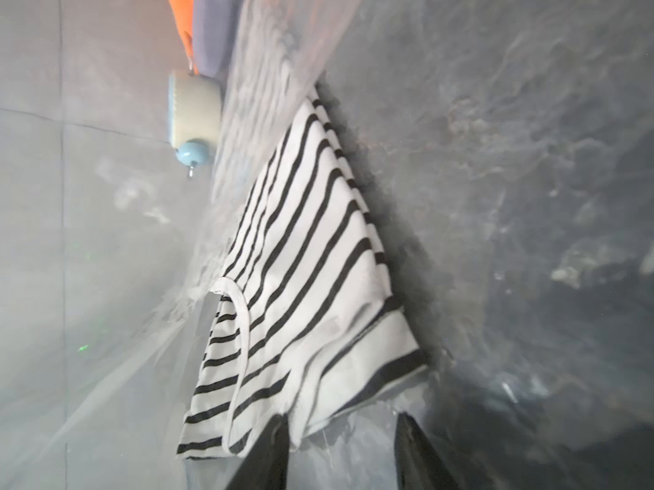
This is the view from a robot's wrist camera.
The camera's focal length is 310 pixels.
### Could you check if the point at (49, 71) is closer to the camera than 28 centimetres? Answer yes or no.
No.

### Quick one: depth of the point at (283, 277)?
~16 centimetres.

### Tell me the distance between the camera and the point at (368, 365).
~10 centimetres.

### How far does the point at (25, 197) lie from the point of view of this shot?
~43 centimetres.

